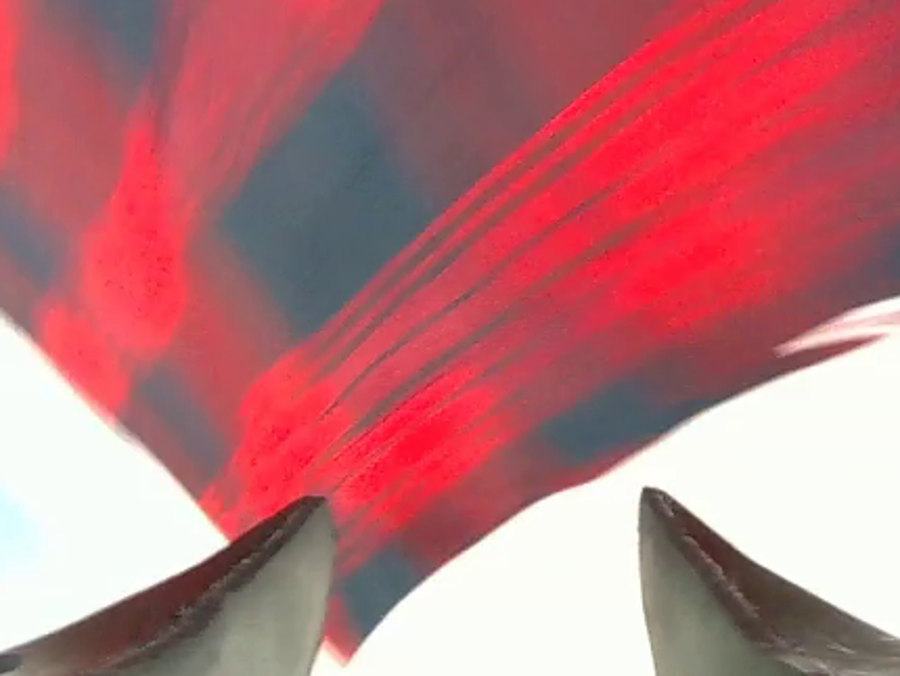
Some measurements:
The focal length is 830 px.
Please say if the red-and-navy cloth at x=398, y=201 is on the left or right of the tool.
Left

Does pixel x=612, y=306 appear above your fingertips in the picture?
Yes

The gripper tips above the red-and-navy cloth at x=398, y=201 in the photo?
No

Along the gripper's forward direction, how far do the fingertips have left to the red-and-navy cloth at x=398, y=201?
3.4 inches

